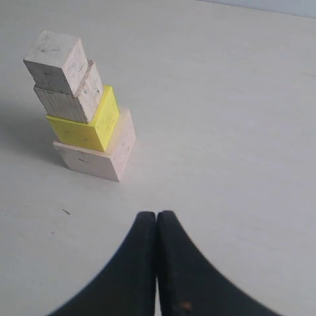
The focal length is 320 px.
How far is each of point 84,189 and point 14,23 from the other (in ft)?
1.351

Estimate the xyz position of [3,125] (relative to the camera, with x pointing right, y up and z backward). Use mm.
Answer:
(-258, 55, -539)

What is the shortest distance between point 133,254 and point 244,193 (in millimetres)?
389

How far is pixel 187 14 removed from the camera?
2.070 ft

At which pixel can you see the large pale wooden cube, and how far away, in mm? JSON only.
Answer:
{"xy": [97, 159], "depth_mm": 419}

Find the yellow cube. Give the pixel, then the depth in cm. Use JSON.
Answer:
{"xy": [84, 128], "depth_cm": 36.4}

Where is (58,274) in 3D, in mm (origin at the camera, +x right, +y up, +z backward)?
(-127, -149, -423)

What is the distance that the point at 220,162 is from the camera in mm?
479

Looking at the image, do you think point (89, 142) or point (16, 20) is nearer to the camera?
point (89, 142)

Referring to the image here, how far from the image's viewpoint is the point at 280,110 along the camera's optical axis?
20.20 inches

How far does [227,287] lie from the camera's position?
0.072 meters

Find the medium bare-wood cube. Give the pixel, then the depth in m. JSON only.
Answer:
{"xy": [67, 100], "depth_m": 0.323}

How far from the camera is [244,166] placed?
0.473m

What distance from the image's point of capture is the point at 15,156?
50.9 centimetres

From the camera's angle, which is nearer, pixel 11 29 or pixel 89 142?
pixel 89 142

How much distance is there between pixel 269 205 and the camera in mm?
444

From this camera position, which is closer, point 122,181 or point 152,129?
point 122,181

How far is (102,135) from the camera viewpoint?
385 millimetres

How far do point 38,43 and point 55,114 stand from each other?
0.084 meters

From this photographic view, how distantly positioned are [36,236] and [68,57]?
26.9 cm
